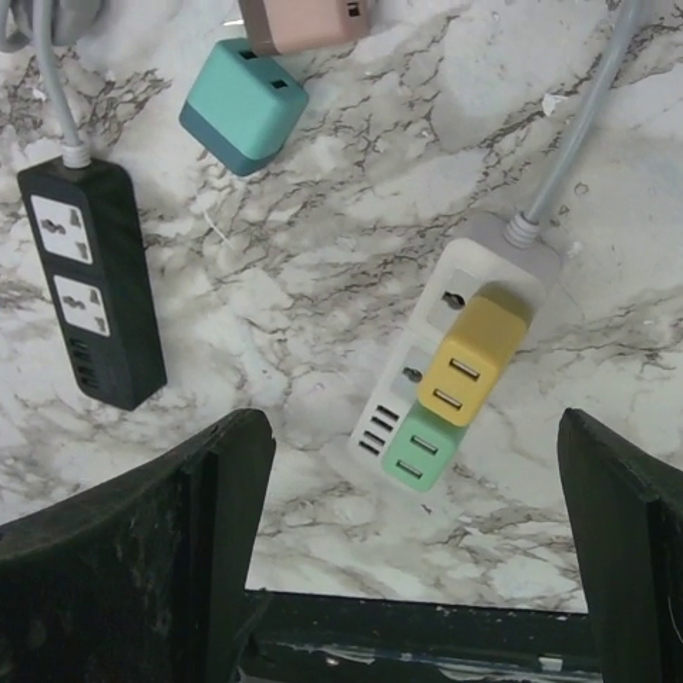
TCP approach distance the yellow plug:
6.8 cm
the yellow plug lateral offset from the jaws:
2.3 cm right
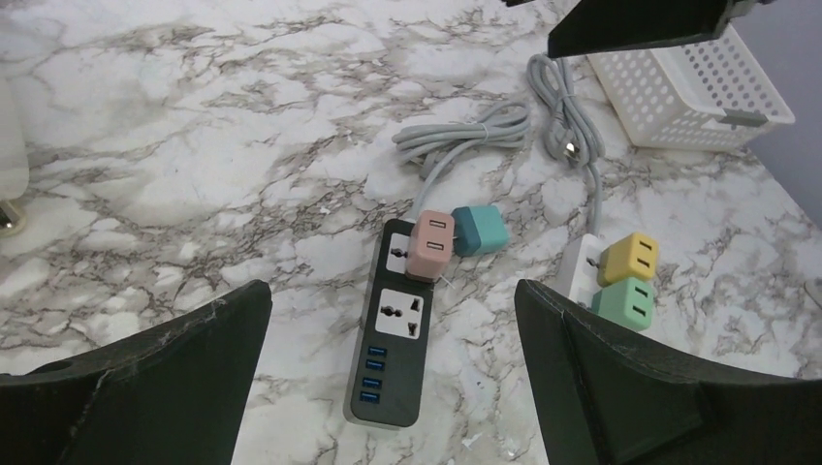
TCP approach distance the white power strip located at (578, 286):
12.7 cm
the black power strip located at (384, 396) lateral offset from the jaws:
1.4 cm left
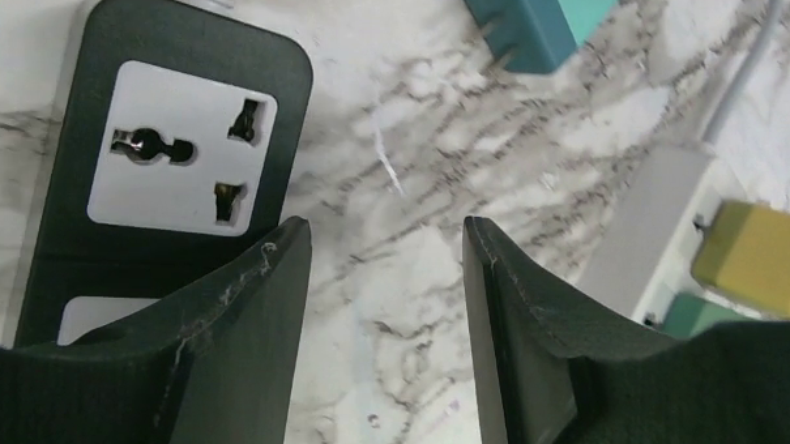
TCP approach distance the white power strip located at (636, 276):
3.3 cm
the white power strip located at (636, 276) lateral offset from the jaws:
10.0 cm right
